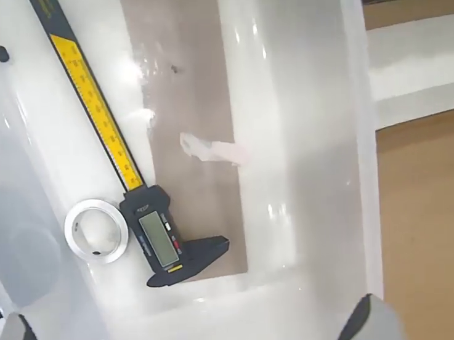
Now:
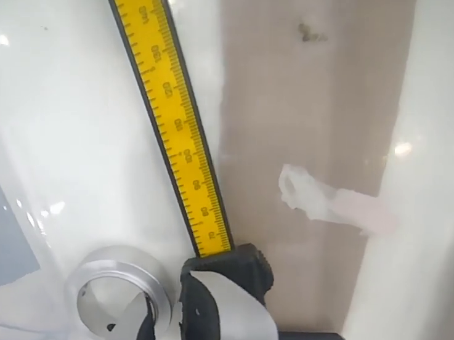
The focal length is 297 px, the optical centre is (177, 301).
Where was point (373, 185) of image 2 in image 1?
[230, 136]
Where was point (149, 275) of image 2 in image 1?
[118, 205]
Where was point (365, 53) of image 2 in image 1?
[205, 73]
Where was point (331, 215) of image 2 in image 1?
[212, 157]
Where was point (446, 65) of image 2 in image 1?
[246, 70]
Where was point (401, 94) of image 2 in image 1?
[228, 88]
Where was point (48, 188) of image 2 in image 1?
[59, 162]
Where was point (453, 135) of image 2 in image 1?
[262, 103]
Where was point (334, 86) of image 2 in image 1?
[194, 90]
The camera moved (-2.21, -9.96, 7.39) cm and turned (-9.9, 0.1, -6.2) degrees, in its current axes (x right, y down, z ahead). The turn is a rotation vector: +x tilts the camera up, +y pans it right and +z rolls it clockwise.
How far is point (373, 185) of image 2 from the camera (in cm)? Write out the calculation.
Same point in image 1: (230, 136)
Lens distortion: too large to triangulate
Depth by eye ~ 10.6 cm
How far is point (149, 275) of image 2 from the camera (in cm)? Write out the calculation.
Same point in image 1: (118, 205)
Lens distortion: small
Corrected for the turn = (118, 205) rotated by (9.9, -0.1, 6.2) degrees = (127, 138)
Parallax in y = 138 - 275 = -137 px
Pixels from centre = 138 - 301 = -163 px
Depth = (focal length * move down - pixels from centre * move ahead) / parallax = (297 * (-9.96) - (-163) * 7.39) / (-137) = (-2958.12 - (-1204.57)) / (-137) = -1753.55 / (-137) = 12.8 cm
